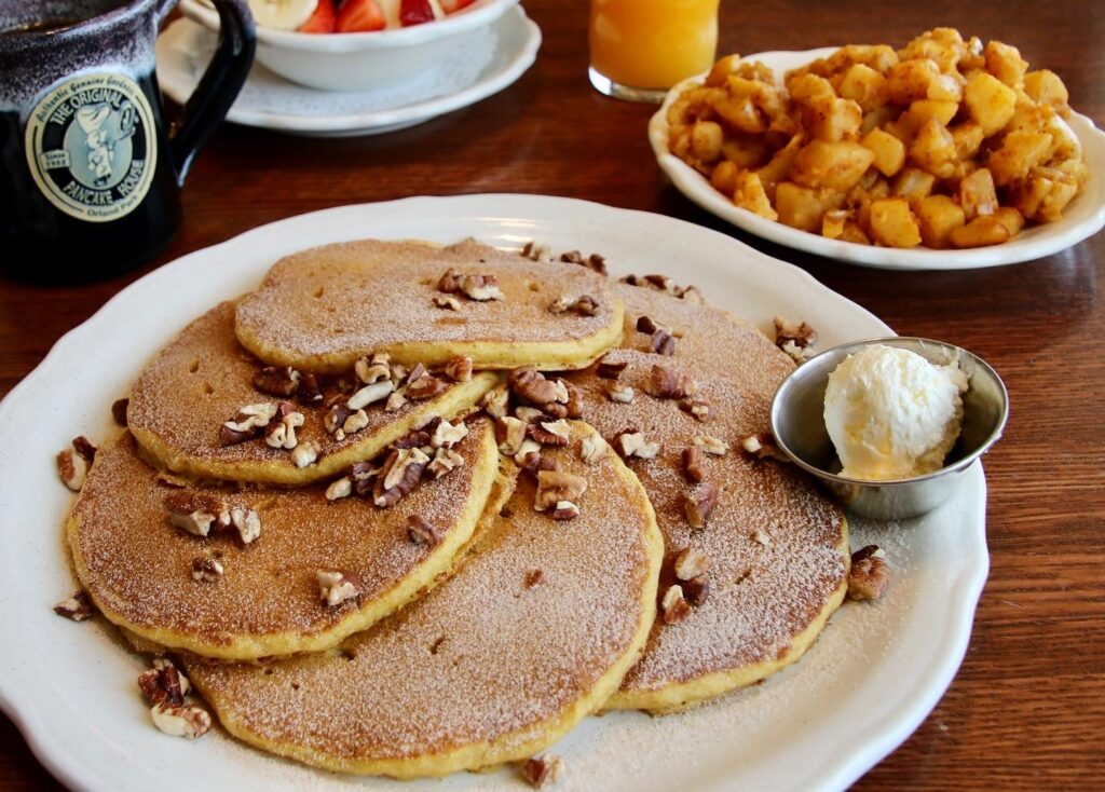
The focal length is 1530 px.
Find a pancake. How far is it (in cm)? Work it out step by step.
Position in the image: (473, 645)
Endpoints: (264, 748), (658, 546)
Apparent size = √((658 - 264)² + (748 - 546)²) = 443 px
Physical size ≈ 12.0 cm
Distance = focal length · physical size / apparent size = 1530 · 12.0 / 443 = 41.4 cm
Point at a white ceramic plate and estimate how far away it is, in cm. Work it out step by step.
Position in the image: (356, 106)
Endpoints: (164, 90), (532, 63)
Apparent size = √((532 - 164)² + (90 - 63)²) = 369 px
Physical size ≈ 16.3 cm
Distance = focal length · physical size / apparent size = 1530 · 16.3 / 369 = 67.6 cm
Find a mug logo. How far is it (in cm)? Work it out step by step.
Position in the image: (93, 146)
Endpoints: (91, 74), (95, 222)
Apparent size = √((95 - 91)² + (222 - 74)²) = 148 px
Physical size ≈ 5.1 cm
Distance = focal length · physical size / apparent size = 1530 · 5.1 / 148 = 52.7 cm
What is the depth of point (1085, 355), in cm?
53.5
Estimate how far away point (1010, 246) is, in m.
0.547
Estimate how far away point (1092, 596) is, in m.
0.447
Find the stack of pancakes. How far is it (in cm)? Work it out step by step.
Position in the image: (454, 505)
Endpoints: (73, 510), (830, 505)
Apparent size = √((830 - 73)² + (510 - 505)²) = 757 px
Physical size ≈ 21.8 cm
Distance = focal length · physical size / apparent size = 1530 · 21.8 / 757 = 44.1 cm
